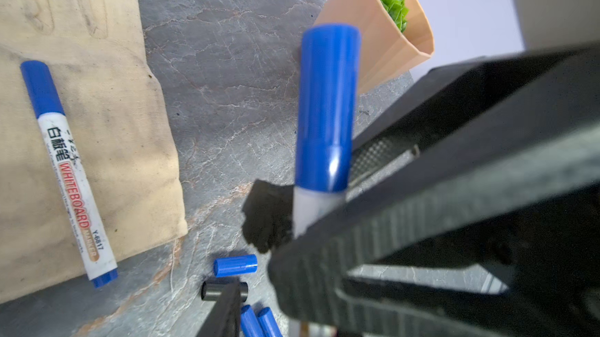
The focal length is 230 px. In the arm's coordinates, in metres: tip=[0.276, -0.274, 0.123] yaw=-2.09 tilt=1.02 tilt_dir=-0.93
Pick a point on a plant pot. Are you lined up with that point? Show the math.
Plant pot: at (393, 51)
Where the gripper would land if lowered vertically: (199, 291)
Offset right in the picture ≈ 0.144 m
Offset up in the picture ≈ 0.210 m
Picture right, in the arm's axes = (cos(yaw), sin(yaw)) = (cos(-2.09), sin(-2.09)) = (-0.496, -0.868)
Picture up, in the arm's axes = (-sin(yaw), cos(yaw)) = (0.868, -0.496)
Move = offset right * picture right + offset up * picture up = 0.144 * (-0.496, -0.868) + 0.210 * (0.868, -0.496) = (0.111, -0.229) m
Target = tip + move = (0.276, -0.274) + (0.111, -0.229) = (0.387, -0.503) m
Length of the move = sqrt(0.111^2 + (-0.229)^2) = 0.254 m
Lined up (within 0.02 m)? 0.254 >= 0.02, so no
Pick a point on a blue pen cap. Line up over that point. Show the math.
Blue pen cap: at (331, 42)
Where the gripper would land if lowered vertically: (199, 291)
Offset right in the picture ≈ -0.026 m (measured parallel to the ground, though from here the point appears right of the landing spot)
Offset up in the picture ≈ 0.055 m
Picture right, in the arm's axes = (cos(yaw), sin(yaw)) = (cos(-2.09), sin(-2.09)) = (-0.496, -0.868)
Picture up, in the arm's axes = (-sin(yaw), cos(yaw)) = (0.868, -0.496)
Move = offset right * picture right + offset up * picture up = -0.026 * (-0.496, -0.868) + 0.055 * (0.868, -0.496) = (0.061, -0.005) m
Target = tip + move = (0.276, -0.274) + (0.061, -0.005) = (0.337, -0.279) m
Length of the move = sqrt(0.061^2 + (-0.005)^2) = 0.061 m
Lined up before the move (within 0.02 m)? 0.061 >= 0.02, so no
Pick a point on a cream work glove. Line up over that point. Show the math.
Cream work glove: at (20, 10)
Where the gripper would land if lowered vertically: (199, 291)
Offset right in the picture ≈ -0.145 m
Offset up in the picture ≈ 0.163 m
Picture right, in the arm's axes = (cos(yaw), sin(yaw)) = (cos(-2.09), sin(-2.09)) = (-0.496, -0.868)
Picture up, in the arm's axes = (-sin(yaw), cos(yaw)) = (0.868, -0.496)
Move = offset right * picture right + offset up * picture up = -0.145 * (-0.496, -0.868) + 0.163 * (0.868, -0.496) = (0.213, 0.045) m
Target = tip + move = (0.276, -0.274) + (0.213, 0.045) = (0.489, -0.229) m
Length of the move = sqrt(0.213^2 + 0.045^2) = 0.218 m
Lined up before the move (within 0.02 m)? 0.218 >= 0.02, so no
